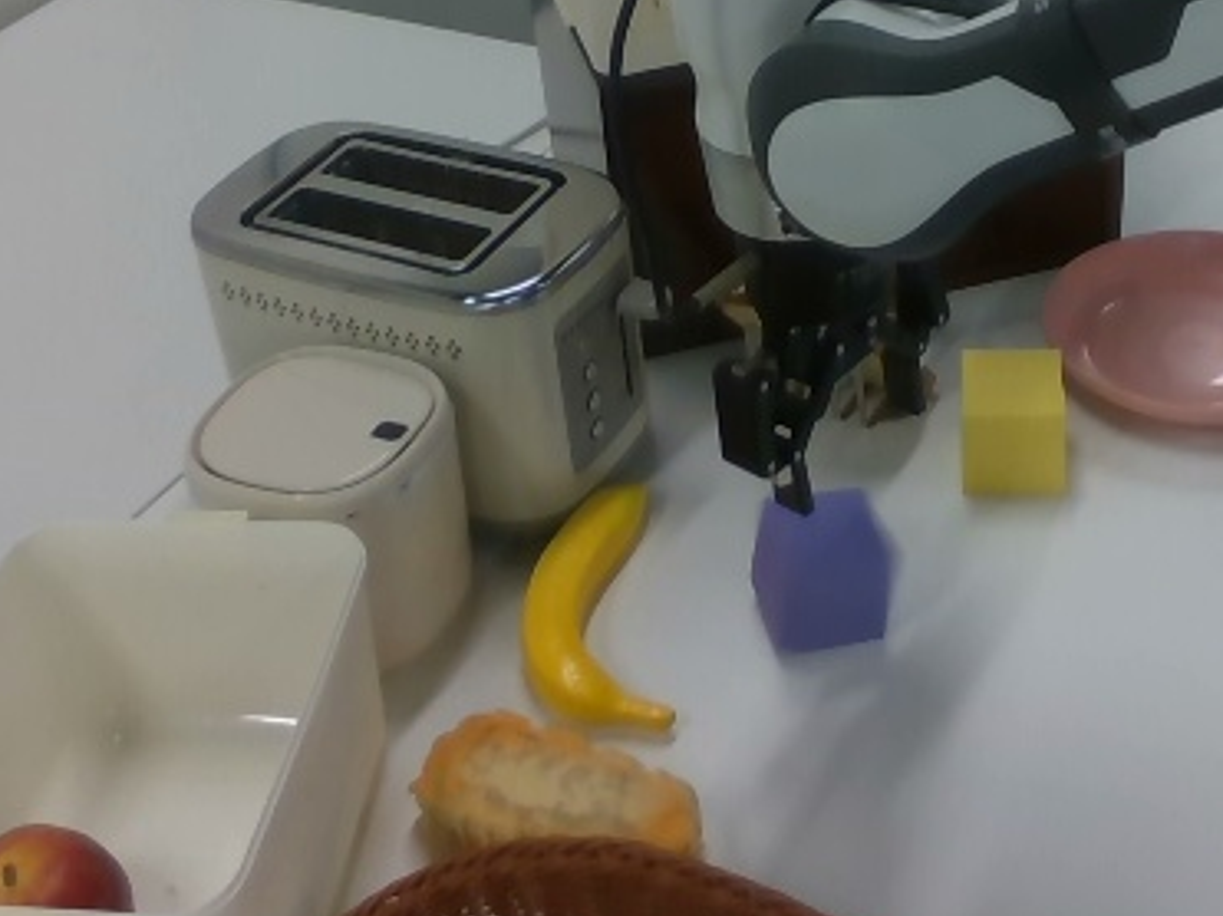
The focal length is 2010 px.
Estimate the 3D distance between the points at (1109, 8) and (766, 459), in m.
0.35
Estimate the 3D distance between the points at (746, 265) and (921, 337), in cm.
13.1
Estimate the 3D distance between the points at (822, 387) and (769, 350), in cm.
3.2
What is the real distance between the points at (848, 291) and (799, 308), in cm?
2.4
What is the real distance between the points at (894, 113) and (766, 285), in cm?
21.9
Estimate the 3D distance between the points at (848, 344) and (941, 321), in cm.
8.4
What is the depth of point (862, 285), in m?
0.94
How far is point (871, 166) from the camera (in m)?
0.74
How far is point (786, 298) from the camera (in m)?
0.94
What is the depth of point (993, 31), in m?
0.72
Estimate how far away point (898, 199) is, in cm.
74.9
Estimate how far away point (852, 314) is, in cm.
94.1
